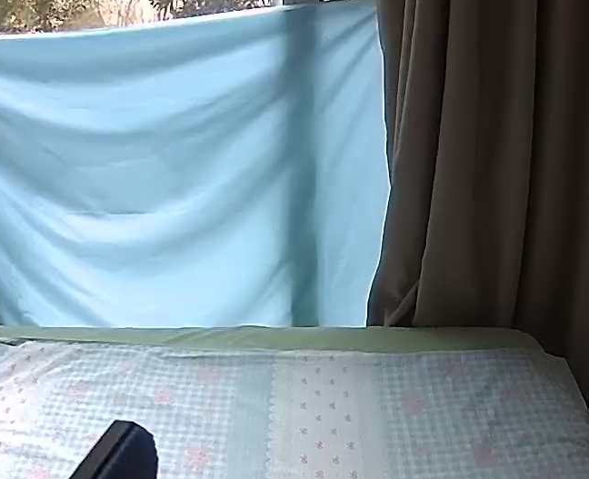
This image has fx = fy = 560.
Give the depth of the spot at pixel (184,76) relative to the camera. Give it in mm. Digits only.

1138

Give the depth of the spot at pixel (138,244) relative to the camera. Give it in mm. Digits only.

1264

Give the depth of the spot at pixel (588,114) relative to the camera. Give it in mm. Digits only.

883

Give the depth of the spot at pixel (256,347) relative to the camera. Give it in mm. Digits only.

1032

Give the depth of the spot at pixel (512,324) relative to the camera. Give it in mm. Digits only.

1075

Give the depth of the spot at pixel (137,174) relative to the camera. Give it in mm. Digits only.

1211

